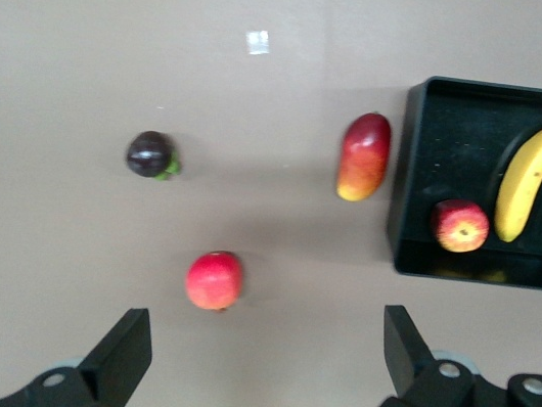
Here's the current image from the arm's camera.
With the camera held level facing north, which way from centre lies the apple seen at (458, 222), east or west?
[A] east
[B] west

A

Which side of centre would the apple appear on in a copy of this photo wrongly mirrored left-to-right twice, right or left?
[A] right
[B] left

A

